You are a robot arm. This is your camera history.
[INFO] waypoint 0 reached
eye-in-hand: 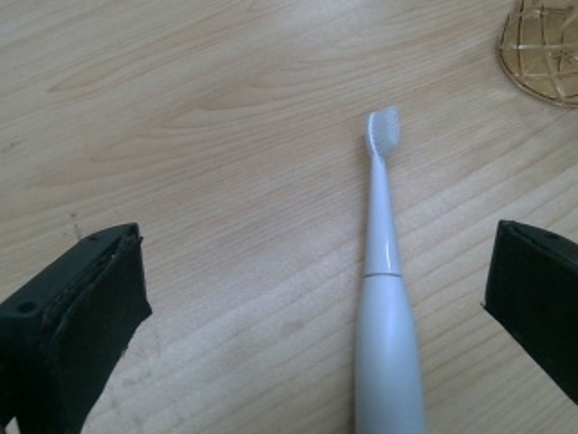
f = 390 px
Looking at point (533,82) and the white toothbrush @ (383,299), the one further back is point (533,82).
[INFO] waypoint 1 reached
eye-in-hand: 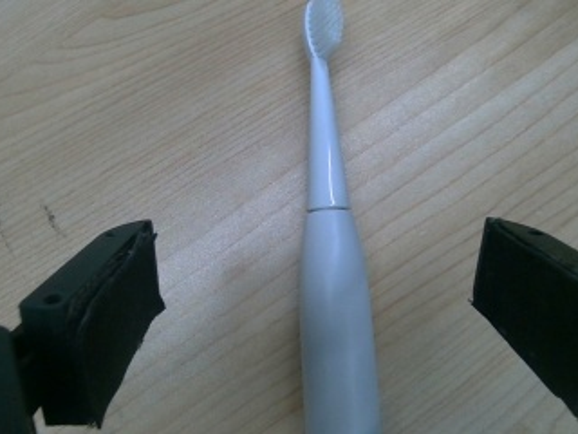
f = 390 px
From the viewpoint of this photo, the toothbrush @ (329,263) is 13.5 centimetres away.
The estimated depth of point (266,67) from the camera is 16.2 centimetres.
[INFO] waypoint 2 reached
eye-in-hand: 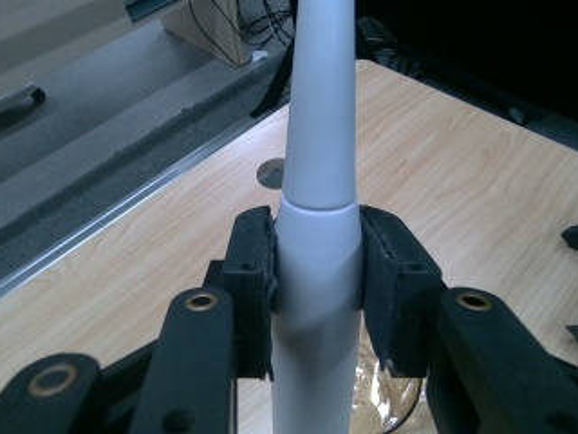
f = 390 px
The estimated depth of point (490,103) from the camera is 145.0 centimetres.
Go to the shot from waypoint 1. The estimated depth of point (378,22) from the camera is 16.3 centimetres.
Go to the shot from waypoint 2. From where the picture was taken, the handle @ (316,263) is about 8.8 centimetres away.
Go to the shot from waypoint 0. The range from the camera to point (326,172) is 19.7 centimetres.
